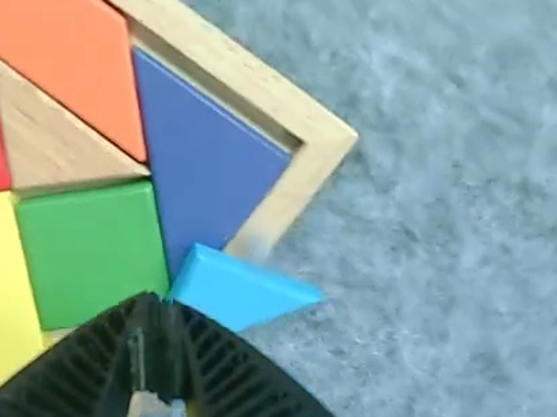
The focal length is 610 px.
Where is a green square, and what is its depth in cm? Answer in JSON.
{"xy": [91, 243], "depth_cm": 16.0}
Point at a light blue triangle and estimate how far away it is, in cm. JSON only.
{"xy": [236, 292], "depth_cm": 16.0}
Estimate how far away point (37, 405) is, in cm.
9.2
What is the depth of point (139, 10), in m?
0.149
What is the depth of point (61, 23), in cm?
14.8
